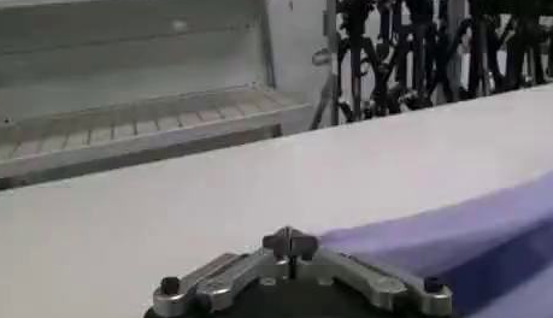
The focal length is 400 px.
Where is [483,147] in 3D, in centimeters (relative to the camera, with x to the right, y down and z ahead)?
(30.4, -1.7, 59.0)

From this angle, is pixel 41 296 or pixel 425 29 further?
pixel 425 29

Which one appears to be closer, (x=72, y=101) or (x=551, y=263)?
(x=551, y=263)

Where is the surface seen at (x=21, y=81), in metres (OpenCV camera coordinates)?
(-0.767, -0.233, 1.156)

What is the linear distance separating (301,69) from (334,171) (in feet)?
3.17

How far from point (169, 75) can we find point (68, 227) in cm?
93.4

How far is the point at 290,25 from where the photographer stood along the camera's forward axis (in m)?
1.39

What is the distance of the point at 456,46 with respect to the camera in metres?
1.54

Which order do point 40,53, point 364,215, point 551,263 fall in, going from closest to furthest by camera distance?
1. point 551,263
2. point 364,215
3. point 40,53

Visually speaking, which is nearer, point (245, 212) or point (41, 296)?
point (41, 296)

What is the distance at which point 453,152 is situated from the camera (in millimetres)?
579

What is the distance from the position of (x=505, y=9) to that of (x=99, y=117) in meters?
1.43

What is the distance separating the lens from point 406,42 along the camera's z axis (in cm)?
130.5

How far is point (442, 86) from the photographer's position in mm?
1551

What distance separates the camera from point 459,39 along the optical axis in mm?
1523

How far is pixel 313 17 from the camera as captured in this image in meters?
1.40

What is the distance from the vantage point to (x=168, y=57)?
129.1cm

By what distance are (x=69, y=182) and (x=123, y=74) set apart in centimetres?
76.9

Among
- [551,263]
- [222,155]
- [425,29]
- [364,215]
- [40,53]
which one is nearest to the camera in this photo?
[551,263]

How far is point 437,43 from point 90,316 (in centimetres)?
148.6

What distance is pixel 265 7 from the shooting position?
1.35 m

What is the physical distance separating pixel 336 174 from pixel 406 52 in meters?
0.93

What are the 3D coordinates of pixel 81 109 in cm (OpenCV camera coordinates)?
(-62.3, -15.9, 124.2)
